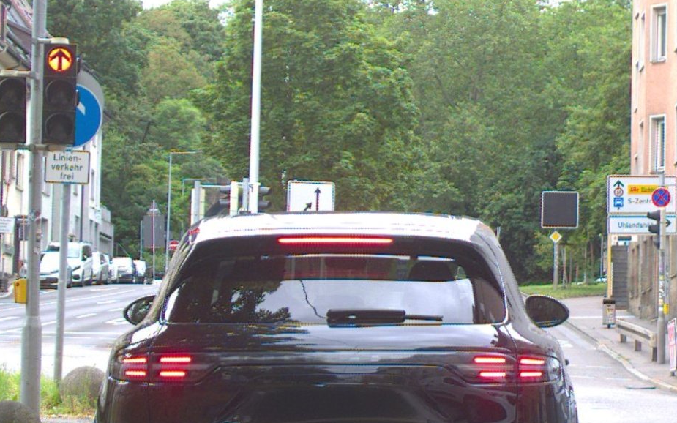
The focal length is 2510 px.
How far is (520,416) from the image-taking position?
9.58m

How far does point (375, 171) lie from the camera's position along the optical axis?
78.7m

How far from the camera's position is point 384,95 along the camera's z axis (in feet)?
218

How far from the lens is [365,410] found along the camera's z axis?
9.48m

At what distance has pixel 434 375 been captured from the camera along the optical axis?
957cm

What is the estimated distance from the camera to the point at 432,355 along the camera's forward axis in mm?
9498

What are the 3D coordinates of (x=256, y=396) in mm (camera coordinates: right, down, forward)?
(-308, 693, 9468)

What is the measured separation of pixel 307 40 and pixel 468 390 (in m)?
56.6

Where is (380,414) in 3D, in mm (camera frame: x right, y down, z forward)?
(159, 767, 9512)

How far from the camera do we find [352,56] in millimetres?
65700

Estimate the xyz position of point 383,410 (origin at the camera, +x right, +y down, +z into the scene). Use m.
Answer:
(0.17, 0.75, 9.48)

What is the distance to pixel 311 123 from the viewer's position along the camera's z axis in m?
66.6

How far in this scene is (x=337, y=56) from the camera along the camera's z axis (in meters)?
65.8
